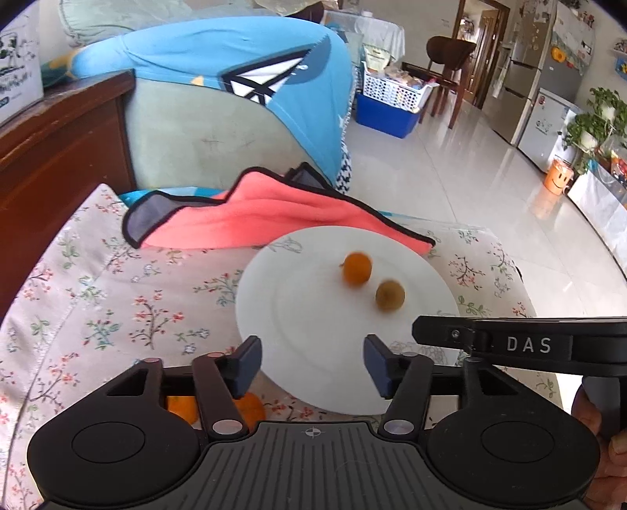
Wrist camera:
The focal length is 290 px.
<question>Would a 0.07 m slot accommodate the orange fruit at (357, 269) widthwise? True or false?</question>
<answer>true</answer>
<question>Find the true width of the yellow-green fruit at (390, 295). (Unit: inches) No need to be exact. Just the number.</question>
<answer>1</answer>
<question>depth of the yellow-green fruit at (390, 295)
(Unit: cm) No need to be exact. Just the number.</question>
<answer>26</answer>
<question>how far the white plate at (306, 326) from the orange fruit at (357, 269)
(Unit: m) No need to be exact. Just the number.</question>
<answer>0.07</answer>
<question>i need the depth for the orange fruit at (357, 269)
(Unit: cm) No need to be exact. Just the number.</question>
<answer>27</answer>
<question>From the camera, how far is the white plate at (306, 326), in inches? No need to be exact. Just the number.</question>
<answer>10</answer>
